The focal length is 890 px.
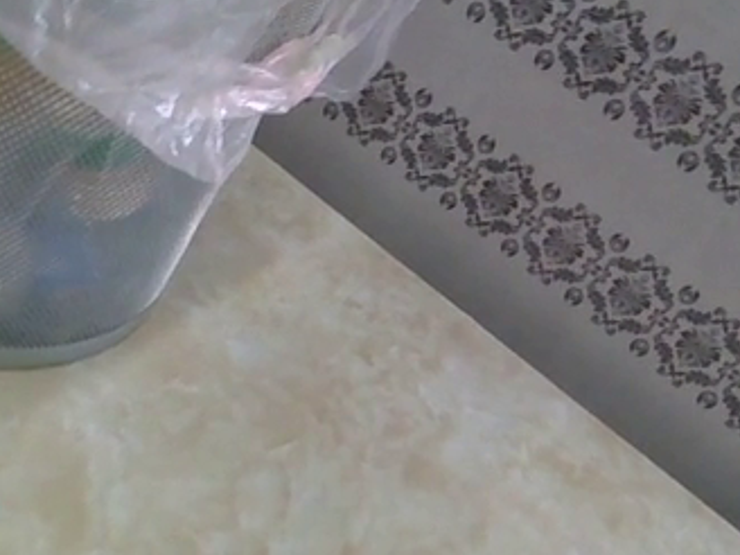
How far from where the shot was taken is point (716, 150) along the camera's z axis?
59.2cm

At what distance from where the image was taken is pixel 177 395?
1.591ft

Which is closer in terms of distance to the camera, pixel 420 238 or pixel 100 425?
pixel 100 425

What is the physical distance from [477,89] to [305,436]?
293mm

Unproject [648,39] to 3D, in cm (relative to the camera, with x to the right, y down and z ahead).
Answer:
(18.2, -15.6, 58.4)

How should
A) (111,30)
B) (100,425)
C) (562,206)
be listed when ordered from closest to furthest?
(111,30) → (100,425) → (562,206)

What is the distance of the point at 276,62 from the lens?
0.328 metres

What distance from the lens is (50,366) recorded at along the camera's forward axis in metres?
0.455

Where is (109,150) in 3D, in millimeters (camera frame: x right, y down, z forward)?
(-108, -53, 360)

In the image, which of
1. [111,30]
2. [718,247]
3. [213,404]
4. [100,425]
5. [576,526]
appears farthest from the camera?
[718,247]

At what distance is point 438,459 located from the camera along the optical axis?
54.6cm

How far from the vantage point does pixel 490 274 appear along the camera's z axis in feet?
2.301

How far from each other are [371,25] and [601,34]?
0.269 m

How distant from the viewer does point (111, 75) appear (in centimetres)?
29.4

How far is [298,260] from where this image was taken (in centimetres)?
62.4

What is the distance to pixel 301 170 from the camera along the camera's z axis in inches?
29.36

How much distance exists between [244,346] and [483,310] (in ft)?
0.799

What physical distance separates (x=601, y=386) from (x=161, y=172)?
0.427 metres

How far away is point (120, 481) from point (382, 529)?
0.473ft

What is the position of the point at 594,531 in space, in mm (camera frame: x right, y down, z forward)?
(139, 158, 565)

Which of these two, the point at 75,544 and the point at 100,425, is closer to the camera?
the point at 75,544

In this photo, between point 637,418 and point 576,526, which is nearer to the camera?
point 576,526

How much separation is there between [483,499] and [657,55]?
0.307 meters
